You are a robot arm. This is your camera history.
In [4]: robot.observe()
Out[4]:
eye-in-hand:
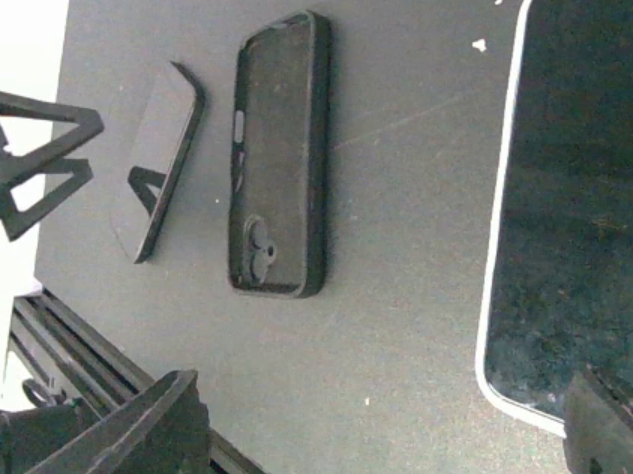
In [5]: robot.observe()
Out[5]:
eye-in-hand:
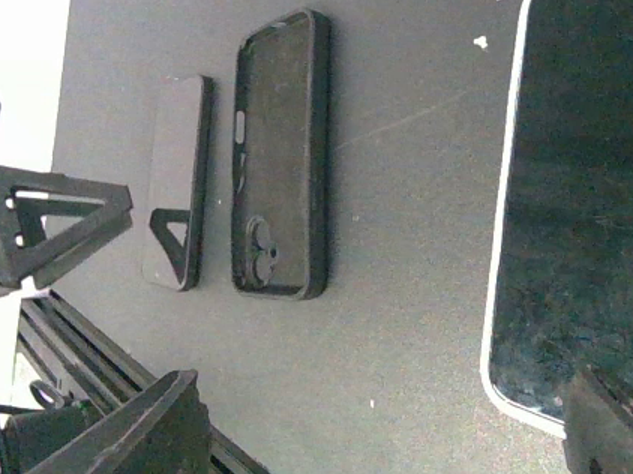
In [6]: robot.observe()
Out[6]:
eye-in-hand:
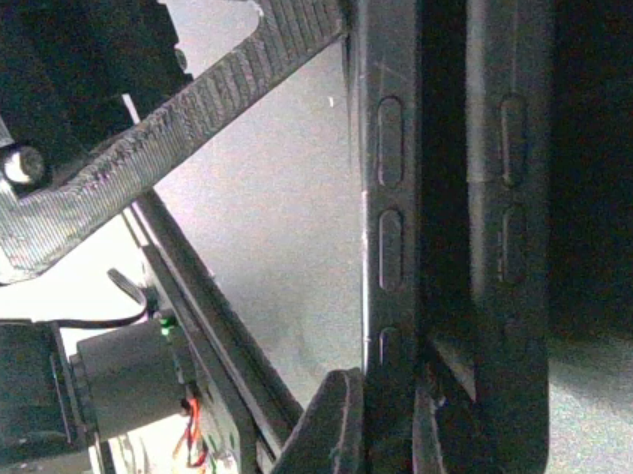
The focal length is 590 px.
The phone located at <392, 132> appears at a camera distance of 7.6 centimetres.
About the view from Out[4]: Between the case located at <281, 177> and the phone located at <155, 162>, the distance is 16.2 centimetres.
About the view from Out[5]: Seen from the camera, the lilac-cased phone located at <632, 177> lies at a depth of 16.3 centimetres.
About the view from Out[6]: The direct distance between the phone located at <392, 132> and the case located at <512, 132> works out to 1.5 centimetres.
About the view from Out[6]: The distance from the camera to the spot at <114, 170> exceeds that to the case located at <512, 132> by 3.9 centimetres.
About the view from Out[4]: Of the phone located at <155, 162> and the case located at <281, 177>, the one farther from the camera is the phone.
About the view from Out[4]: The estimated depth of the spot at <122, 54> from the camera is 53.4 centimetres.
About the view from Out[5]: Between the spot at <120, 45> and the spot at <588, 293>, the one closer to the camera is the spot at <588, 293>.
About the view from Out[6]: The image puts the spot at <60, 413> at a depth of 33.3 centimetres.
